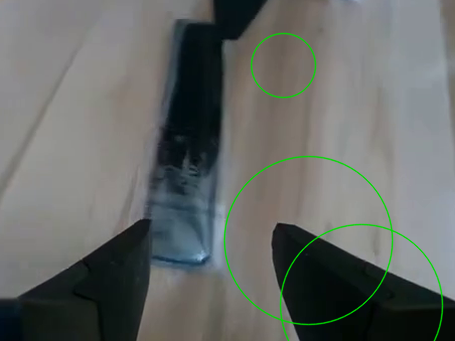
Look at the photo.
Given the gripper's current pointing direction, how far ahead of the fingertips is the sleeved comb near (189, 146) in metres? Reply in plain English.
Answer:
The along-axis distance from the fingertips to the sleeved comb near (189, 146) works out to 0.051 m.
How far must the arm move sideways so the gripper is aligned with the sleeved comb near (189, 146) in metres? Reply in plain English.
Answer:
The TCP must translate sideways to align with the sleeved comb near (189, 146), by 0.007 m left.
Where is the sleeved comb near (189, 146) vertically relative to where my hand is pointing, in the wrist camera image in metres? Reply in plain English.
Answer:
Measured in the wrist cam image, the sleeved comb near (189, 146)'s vertical distance from the end effector's aim line is 0.016 m up.
